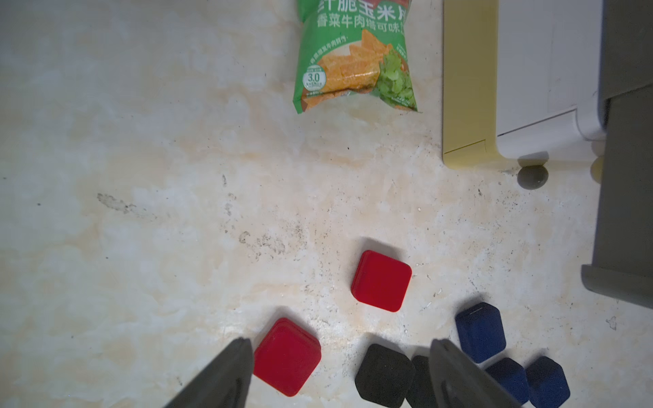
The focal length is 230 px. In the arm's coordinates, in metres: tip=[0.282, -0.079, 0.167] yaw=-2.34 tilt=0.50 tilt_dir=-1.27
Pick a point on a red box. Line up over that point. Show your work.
Red box: pixel (382, 279)
Going straight down, the gripper lands at: (297, 260)
Offset right in the picture ≈ 0.089 m
Offset up in the picture ≈ -0.020 m
Picture right, in the arm's axes = (cos(yaw), sin(yaw)) = (cos(-2.34), sin(-2.34)) = (-0.696, -0.718)
Picture up, in the arm's axes = (-sin(yaw), cos(yaw)) = (0.718, -0.696)
Move = offset right * picture right + offset up * picture up = 0.089 * (-0.696, -0.718) + (-0.020) * (0.718, -0.696) = (-0.076, -0.050) m
Goal = tip + move = (0.282, -0.079) + (-0.076, -0.050) = (0.206, -0.129) m
Length of the move = sqrt((-0.076)^2 + (-0.050)^2) = 0.091 m
Lined up before moving (within 0.02 m)? 0.091 >= 0.02, so no
